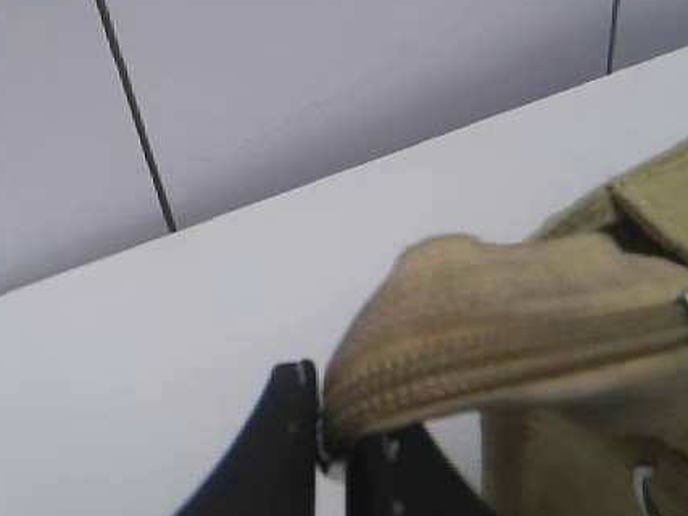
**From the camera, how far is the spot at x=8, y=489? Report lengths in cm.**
Estimated at 36.5 centimetres.

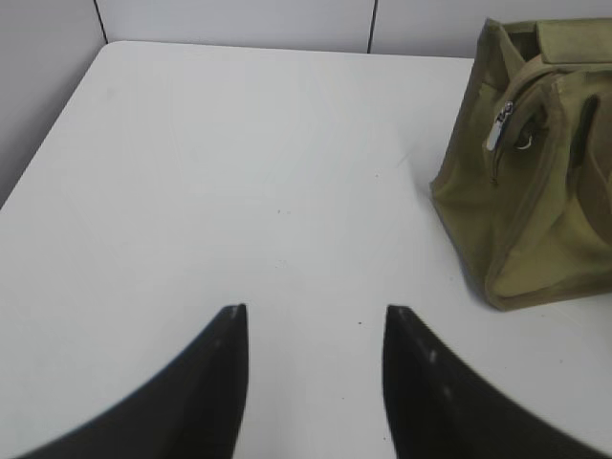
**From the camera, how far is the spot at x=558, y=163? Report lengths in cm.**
Estimated at 32.0 centimetres.

